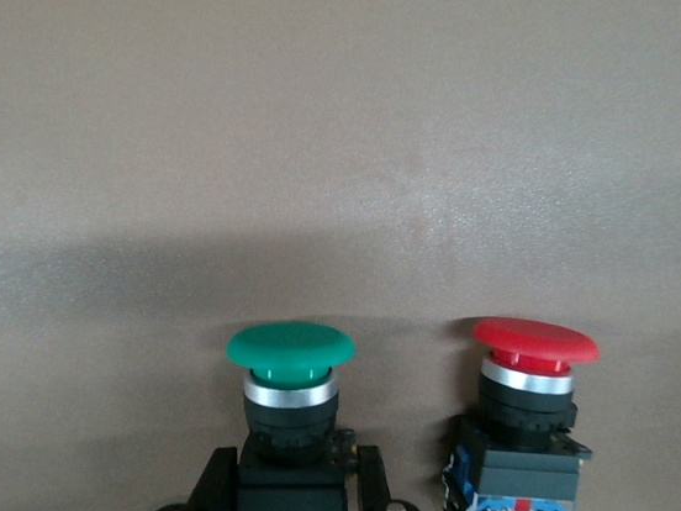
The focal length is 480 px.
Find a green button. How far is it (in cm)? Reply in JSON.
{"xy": [290, 354], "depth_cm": 14.1}
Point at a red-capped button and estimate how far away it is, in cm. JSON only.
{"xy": [526, 346], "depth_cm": 14.8}
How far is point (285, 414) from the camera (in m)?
0.14
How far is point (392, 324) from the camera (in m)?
0.17
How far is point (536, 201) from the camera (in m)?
0.17
